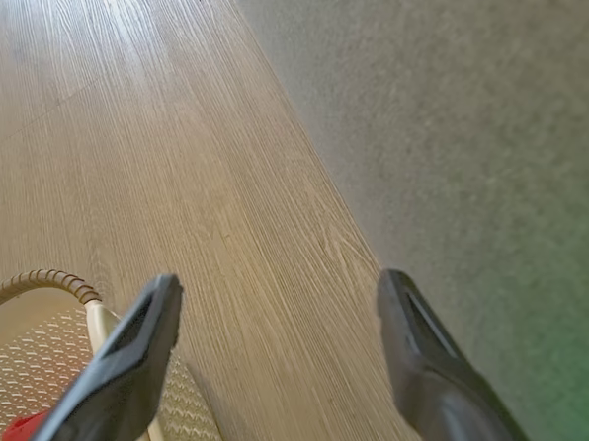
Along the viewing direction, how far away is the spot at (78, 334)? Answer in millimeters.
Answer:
It's roughly 341 millimeters from the lens.
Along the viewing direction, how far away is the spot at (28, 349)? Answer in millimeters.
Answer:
It's roughly 340 millimeters from the lens.
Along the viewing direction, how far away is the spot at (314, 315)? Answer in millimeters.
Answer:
It's roughly 409 millimeters from the lens.
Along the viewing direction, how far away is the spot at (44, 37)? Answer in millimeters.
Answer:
It's roughly 696 millimeters from the lens.
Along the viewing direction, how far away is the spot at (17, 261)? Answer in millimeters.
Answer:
It's roughly 538 millimeters from the lens.
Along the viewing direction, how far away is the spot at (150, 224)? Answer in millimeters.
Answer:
It's roughly 498 millimeters from the lens.
